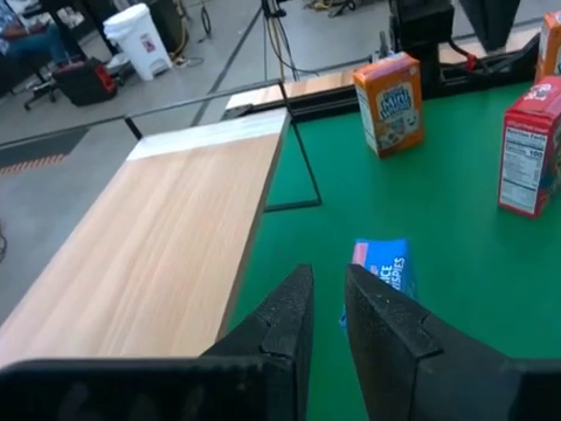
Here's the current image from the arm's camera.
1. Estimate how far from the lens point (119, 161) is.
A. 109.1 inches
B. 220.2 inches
A.
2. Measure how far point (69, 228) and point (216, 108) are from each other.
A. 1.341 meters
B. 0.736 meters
A.
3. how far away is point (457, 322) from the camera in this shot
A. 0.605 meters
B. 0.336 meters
B.
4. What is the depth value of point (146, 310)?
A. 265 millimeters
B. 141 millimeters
A.
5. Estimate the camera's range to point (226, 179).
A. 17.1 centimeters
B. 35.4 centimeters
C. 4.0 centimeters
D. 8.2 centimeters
B.
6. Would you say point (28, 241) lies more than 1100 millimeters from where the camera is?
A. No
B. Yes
B.
